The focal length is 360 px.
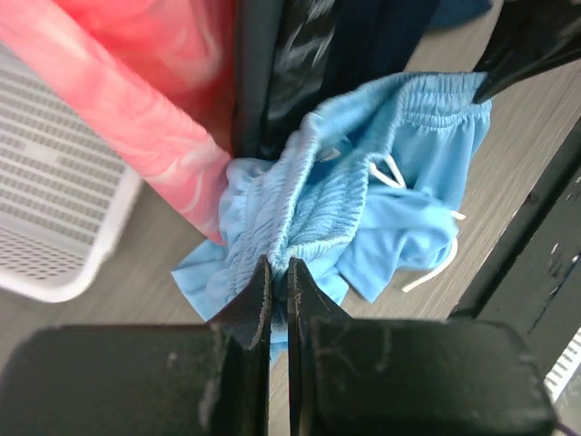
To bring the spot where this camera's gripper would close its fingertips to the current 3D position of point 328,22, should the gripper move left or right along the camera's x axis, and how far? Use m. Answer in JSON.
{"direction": "right", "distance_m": 0.022}

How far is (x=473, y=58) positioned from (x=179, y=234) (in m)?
0.445

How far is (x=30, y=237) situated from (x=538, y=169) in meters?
0.637

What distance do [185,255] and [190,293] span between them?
0.049 metres

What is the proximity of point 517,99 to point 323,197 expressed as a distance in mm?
409

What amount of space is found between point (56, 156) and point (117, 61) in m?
0.396

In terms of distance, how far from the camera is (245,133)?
0.261m

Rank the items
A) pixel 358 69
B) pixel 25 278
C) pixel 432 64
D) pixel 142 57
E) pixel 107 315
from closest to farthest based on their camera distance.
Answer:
pixel 142 57 → pixel 358 69 → pixel 25 278 → pixel 107 315 → pixel 432 64

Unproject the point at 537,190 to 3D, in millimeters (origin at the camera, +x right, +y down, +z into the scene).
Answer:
(316, -38, 451)

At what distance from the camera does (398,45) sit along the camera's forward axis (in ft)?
0.829

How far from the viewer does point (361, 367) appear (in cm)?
3.2

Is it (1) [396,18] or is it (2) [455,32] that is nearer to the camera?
(1) [396,18]

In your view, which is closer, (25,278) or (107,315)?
(25,278)

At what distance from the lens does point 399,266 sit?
433 mm

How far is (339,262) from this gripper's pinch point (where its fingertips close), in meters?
0.262

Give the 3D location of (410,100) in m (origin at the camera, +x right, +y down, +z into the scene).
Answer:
(0.089, -0.089, 0.264)

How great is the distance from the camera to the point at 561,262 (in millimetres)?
433

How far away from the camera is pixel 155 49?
0.474 ft

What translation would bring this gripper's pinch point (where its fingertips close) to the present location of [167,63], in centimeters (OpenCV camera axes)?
(-5.2, -8.8, 0.8)

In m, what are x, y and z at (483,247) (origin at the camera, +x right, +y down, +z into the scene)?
(0.237, 0.034, 0.437)

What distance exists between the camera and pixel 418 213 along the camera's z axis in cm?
34.5

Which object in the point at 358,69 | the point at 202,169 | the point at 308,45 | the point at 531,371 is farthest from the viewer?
the point at 358,69

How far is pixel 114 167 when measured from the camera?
0.446m

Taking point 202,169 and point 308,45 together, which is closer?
point 308,45

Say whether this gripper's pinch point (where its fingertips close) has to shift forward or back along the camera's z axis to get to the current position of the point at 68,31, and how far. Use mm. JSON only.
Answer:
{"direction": "back", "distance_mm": 43}

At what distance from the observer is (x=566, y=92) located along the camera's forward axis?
46.1 cm

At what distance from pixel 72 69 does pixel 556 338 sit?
0.528 metres
